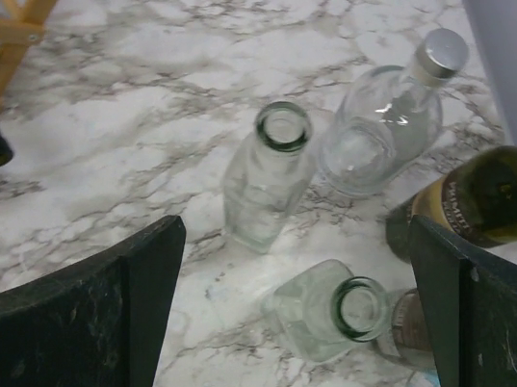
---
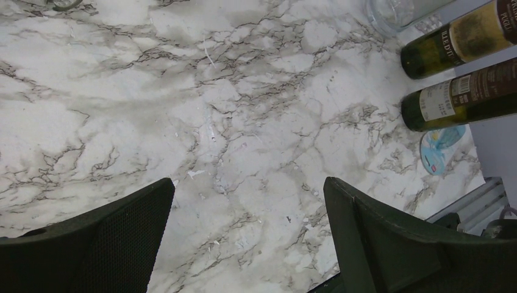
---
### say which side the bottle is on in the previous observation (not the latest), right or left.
right

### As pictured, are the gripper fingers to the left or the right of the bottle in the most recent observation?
left

